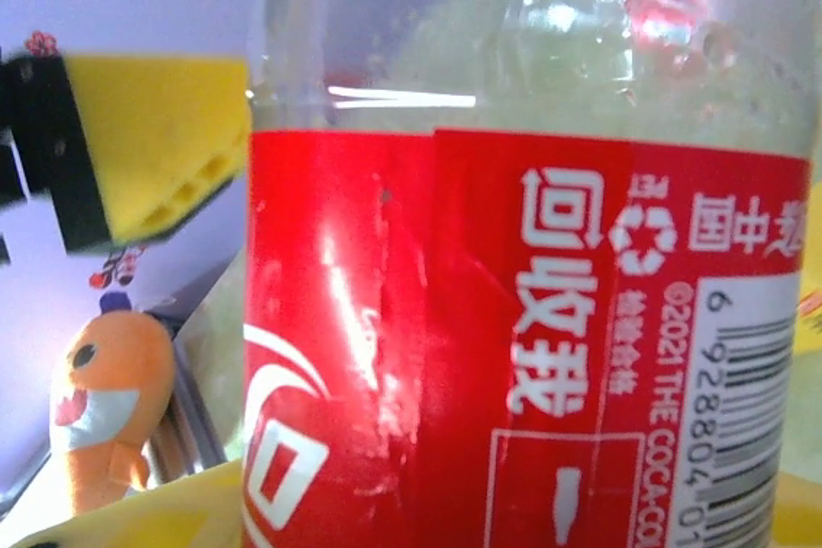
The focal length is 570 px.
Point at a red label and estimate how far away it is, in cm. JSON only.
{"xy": [484, 313], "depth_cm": 5.2}
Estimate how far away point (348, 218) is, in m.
0.054
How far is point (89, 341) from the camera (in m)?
0.484
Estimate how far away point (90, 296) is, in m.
0.566
